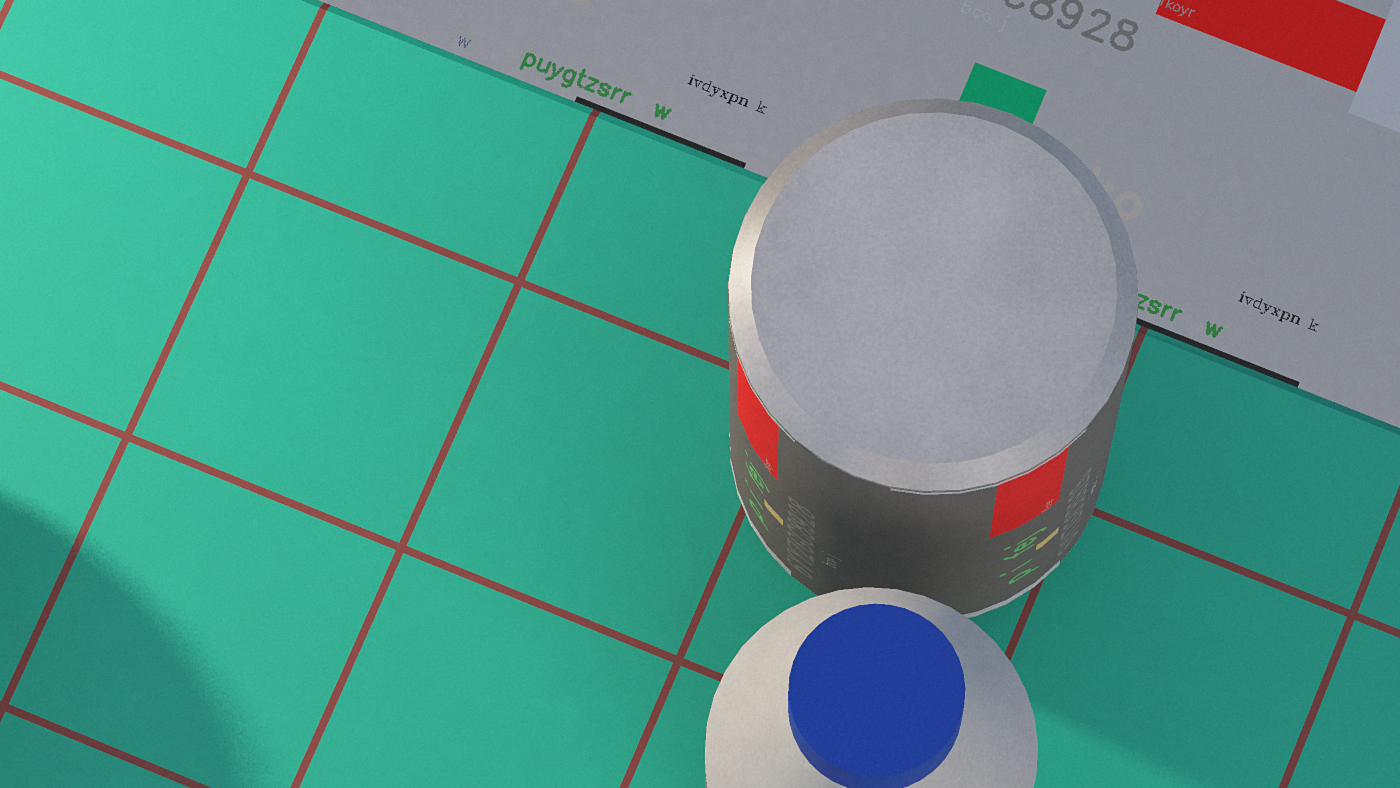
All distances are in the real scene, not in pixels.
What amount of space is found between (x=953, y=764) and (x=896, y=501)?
0.067 m

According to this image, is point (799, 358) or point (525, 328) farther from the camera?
point (525, 328)

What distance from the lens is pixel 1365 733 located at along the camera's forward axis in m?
1.196

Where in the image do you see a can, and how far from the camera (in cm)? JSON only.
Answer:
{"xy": [927, 353], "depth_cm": 110.3}

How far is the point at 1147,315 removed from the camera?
210.0 centimetres

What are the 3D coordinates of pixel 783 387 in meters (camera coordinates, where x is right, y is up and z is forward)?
(0.015, 0.001, 1.101)

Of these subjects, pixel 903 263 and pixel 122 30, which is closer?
pixel 903 263

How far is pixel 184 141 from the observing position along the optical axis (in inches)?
48.44

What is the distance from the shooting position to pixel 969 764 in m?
1.064

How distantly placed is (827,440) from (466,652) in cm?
13.0

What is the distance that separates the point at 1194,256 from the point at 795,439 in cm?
101.6

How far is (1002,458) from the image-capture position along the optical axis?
3.604 ft

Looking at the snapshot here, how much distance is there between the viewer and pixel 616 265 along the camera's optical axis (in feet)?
4.011

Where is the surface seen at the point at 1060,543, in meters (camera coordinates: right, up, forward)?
(0.069, -0.029, 1.181)

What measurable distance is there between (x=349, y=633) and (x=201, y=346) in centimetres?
6.6

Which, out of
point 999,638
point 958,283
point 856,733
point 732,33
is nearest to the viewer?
point 856,733

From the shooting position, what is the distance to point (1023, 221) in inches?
43.67

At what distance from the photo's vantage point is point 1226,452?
3.974 feet
